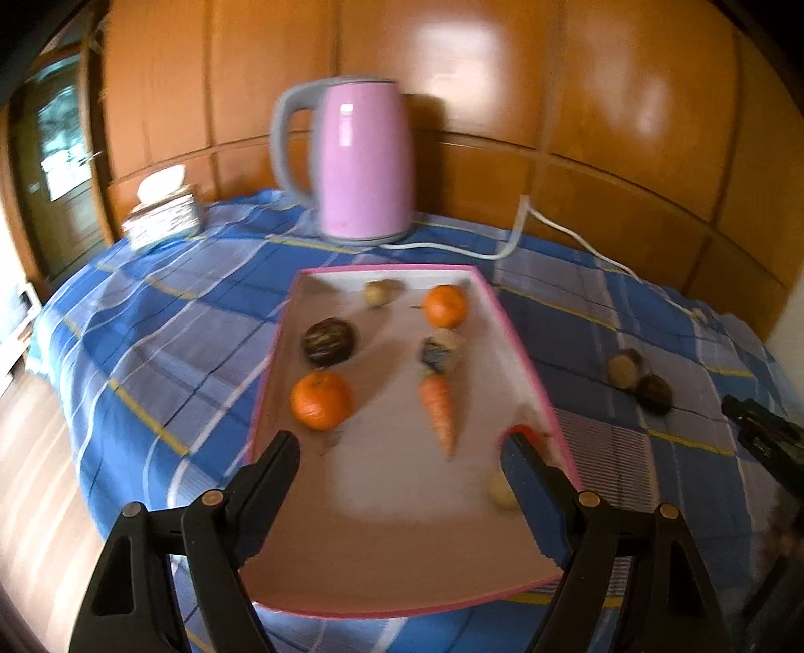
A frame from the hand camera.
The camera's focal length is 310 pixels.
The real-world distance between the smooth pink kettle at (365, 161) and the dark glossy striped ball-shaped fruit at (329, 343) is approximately 10.1 inches.
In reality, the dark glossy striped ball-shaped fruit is 1.8 inches wide.
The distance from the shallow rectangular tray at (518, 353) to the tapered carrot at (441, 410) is 3.1 inches.
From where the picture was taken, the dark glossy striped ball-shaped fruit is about 9.3 inches away.
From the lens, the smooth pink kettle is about 13.3 inches away.
